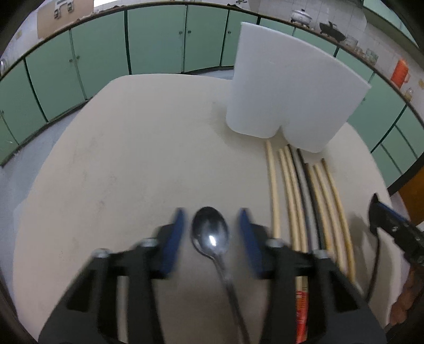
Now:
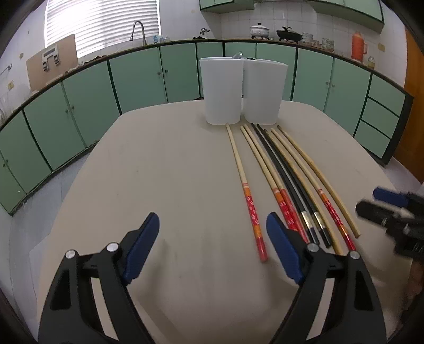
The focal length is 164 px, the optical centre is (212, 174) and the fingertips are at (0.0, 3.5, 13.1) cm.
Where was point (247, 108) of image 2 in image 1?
[290, 121]
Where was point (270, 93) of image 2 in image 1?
[331, 112]
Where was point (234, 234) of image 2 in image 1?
out of view
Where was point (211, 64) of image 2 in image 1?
[258, 34]
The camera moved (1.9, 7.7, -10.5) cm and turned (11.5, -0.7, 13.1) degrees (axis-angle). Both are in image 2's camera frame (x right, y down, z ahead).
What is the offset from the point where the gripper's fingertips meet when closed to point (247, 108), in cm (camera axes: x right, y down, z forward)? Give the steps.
Same point in image 1: (290, 121)
Lens distortion: too large to triangulate
Depth: about 27.7 cm
Right of the camera: about 6.3 cm
Down from the camera: about -11.9 cm
Offset = (right, down, depth) - fingertips = (6.3, -11.9, 27.7) - (0.0, 3.5, 13.1) = (6.3, -15.4, 14.6) cm
Between the fingers? no
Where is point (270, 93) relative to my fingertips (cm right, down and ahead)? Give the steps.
Same point in image 1: (331, 112)
Lens distortion: too large to triangulate
Depth: about 24.3 cm
Right of the camera: about 9.8 cm
Down from the camera: about -13.9 cm
Offset = (right, down, depth) - fingertips = (9.8, -13.9, 24.3) - (0.0, 3.5, 13.1) = (9.8, -17.4, 11.2) cm
Between the fingers? no
